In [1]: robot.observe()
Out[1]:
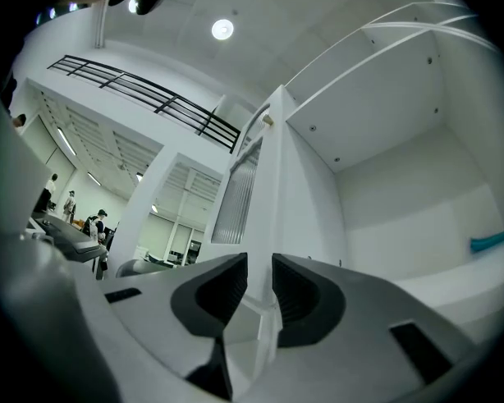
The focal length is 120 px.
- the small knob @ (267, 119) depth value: 0.25 m.
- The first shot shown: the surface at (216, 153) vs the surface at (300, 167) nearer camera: The surface at (300, 167).
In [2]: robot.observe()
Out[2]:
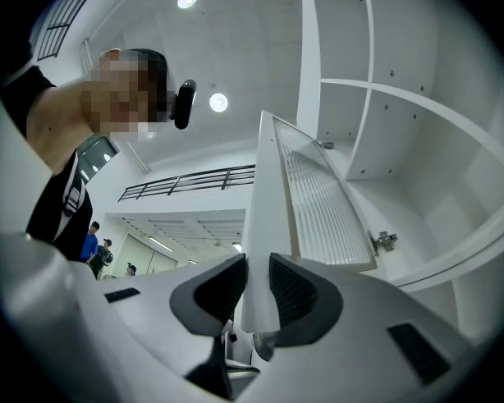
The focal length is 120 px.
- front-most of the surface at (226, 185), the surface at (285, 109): The surface at (226, 185).
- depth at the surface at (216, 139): 3.88 m.
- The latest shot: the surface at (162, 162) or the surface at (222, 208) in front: The surface at (222, 208).
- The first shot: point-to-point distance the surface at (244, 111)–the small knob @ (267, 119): 4.08 m.
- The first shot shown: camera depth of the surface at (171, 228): 4.90 m.
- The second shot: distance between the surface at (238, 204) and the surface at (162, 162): 4.24 m.
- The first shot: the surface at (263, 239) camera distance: 0.14 m.
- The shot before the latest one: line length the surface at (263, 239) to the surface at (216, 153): 1.98 m.
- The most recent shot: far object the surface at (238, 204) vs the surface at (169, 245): The surface at (169, 245).
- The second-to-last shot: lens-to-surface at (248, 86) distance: 2.84 m.
